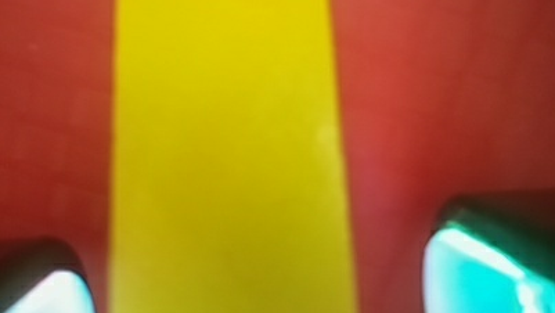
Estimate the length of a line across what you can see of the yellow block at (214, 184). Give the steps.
Physical size ≈ 3.5 cm
Edge pixels: (111, 184), (346, 184)
Size in the image = 346 - 111 = 235 px
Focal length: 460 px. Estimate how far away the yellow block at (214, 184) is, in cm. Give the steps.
Distance = focal length * physical size / size in the image = 460 * 3.5 / 235 = 6.9 cm
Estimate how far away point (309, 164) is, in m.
0.068
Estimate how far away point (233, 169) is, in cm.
6.8
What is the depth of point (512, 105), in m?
0.080
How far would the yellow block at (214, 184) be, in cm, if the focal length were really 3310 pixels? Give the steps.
Distance = focal length * physical size / size in the image = 3310 * 3.5 / 235 = 49.3 cm
